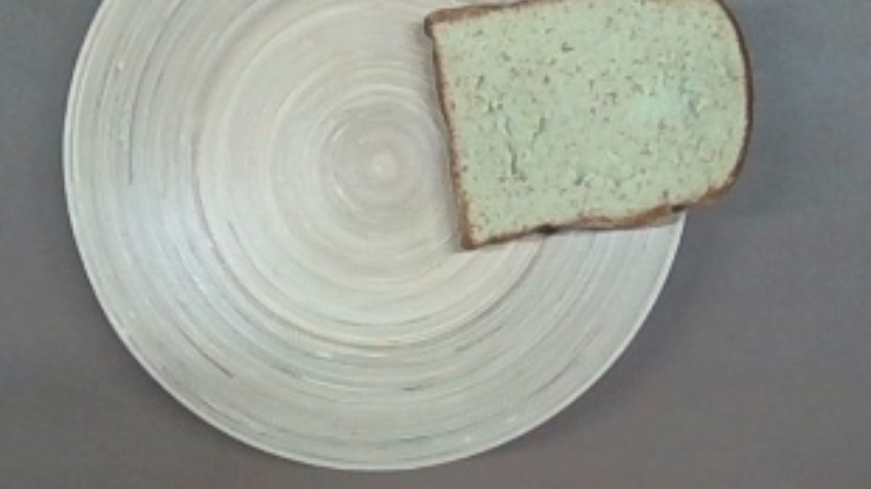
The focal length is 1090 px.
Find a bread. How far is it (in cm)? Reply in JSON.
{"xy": [591, 99], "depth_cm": 50.5}
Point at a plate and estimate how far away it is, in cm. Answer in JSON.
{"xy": [279, 268], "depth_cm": 55.9}
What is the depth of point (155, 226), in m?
0.550
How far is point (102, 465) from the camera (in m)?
0.591
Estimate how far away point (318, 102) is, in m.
0.550
